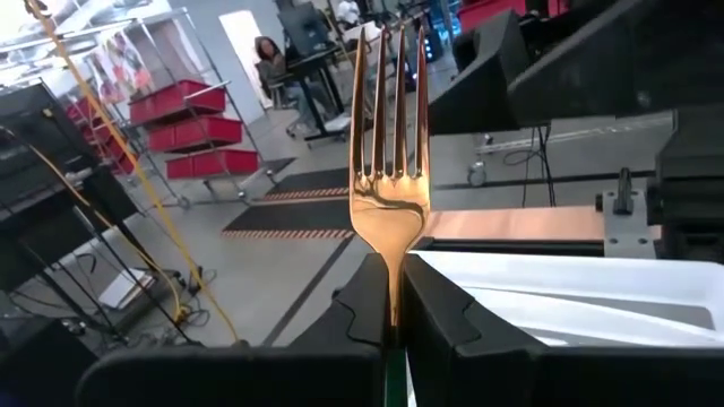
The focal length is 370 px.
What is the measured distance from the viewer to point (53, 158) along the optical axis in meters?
2.015

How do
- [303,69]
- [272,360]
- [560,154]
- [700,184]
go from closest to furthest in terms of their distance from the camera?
[272,360] → [700,184] → [560,154] → [303,69]

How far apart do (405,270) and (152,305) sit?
110.99 inches

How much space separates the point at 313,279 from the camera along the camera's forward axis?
2.127 metres

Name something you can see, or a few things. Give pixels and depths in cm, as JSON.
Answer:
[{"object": "gold fork", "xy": [390, 216], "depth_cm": 10.9}, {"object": "tray", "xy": [588, 299], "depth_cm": 40.6}]

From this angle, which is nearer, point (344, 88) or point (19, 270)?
point (19, 270)

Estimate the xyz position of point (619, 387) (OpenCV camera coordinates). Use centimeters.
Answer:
(2.5, 1.8, 3.5)

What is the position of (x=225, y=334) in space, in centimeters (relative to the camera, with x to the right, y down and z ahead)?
(-76.4, 69.7, 200.4)

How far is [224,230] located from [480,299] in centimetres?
310.0

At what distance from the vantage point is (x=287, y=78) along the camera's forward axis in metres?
3.923

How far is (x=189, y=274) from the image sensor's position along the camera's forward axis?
8.791ft

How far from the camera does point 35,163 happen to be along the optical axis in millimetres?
1956

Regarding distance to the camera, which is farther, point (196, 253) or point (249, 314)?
point (196, 253)

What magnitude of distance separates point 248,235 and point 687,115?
9.532ft

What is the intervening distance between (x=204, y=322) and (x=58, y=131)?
1.353m

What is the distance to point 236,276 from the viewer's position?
2478mm

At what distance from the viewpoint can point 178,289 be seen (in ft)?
8.185

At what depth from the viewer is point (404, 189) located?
11.1 centimetres
